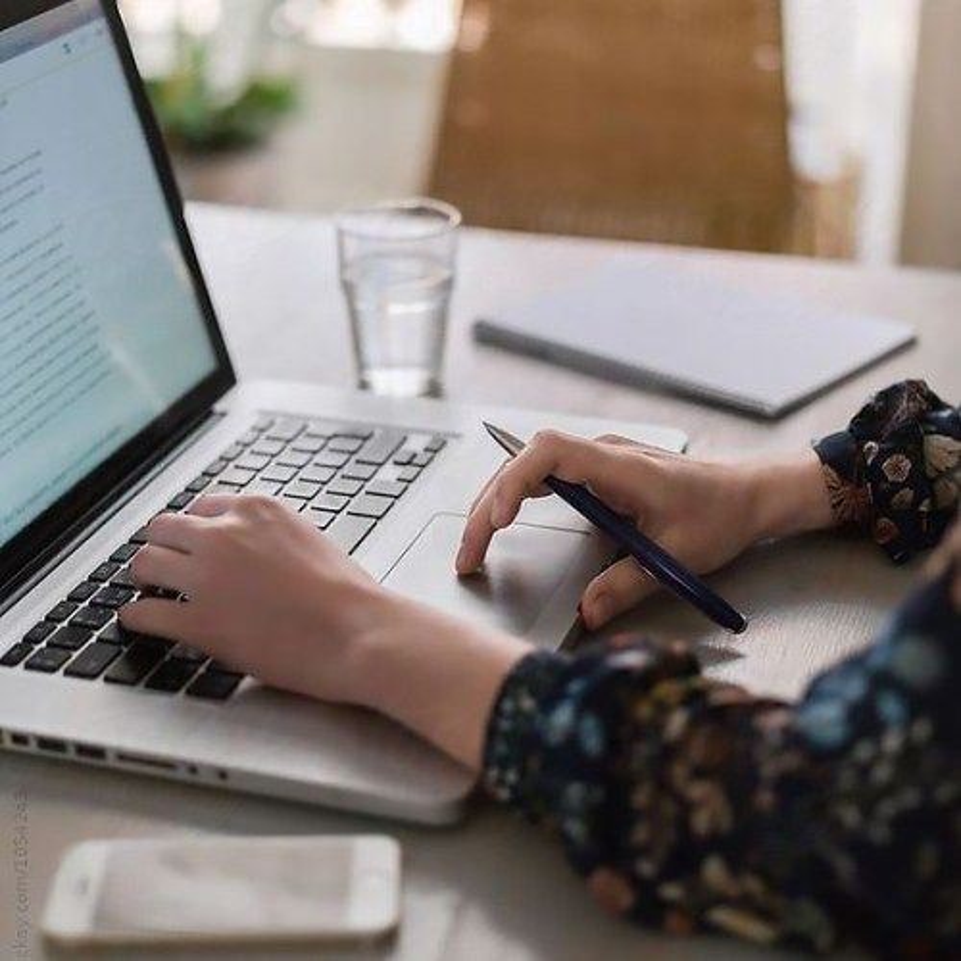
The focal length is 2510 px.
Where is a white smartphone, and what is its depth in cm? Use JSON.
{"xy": [227, 890], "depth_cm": 87.8}
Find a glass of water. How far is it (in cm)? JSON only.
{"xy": [398, 291], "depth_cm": 129.1}
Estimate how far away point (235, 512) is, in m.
1.016
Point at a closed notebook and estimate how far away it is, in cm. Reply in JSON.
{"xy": [694, 335], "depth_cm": 134.2}
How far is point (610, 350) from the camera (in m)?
1.320
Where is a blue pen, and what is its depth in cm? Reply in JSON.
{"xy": [637, 544], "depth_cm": 104.0}
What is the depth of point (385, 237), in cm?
128.9
